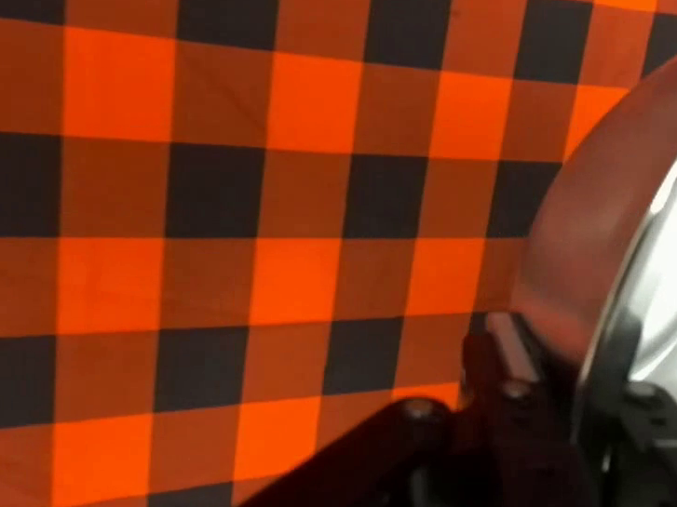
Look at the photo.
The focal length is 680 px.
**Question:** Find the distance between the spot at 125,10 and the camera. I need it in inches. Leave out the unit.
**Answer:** 10.8

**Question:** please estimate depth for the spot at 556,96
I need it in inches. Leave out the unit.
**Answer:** 13.5

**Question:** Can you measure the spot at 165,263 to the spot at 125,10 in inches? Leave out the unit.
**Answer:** 4.0

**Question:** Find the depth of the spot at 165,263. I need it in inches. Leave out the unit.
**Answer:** 11.8

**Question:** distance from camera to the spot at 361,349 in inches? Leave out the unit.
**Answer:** 13.5

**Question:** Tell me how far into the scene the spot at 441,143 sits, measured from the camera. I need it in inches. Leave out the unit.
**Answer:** 13.0

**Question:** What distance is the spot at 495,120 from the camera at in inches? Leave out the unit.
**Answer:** 13.2

